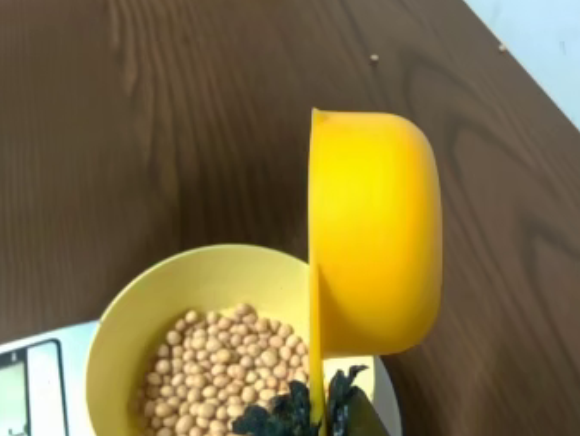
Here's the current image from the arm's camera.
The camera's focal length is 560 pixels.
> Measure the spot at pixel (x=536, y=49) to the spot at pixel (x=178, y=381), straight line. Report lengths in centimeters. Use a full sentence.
The spot at pixel (x=178, y=381) lies at a distance from the spot at pixel (x=536, y=49) of about 43.0 centimeters.
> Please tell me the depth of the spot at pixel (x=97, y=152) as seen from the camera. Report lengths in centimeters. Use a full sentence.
The spot at pixel (x=97, y=152) has a depth from the camera of 40.8 centimeters.
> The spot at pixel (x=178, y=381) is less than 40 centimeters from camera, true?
Yes.
